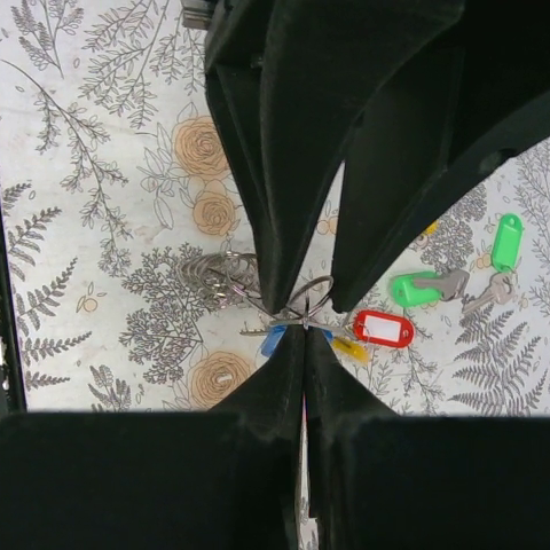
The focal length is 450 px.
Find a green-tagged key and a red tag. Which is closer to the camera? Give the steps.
Green-tagged key: pixel (505, 249), depth ≈ 35.2 cm
Red tag: pixel (376, 327), depth ≈ 31.3 cm
Compare the depths: 31.3 < 35.2
Closer: red tag
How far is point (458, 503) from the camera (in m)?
0.030
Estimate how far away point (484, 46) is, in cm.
8.6
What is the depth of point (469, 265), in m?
0.345
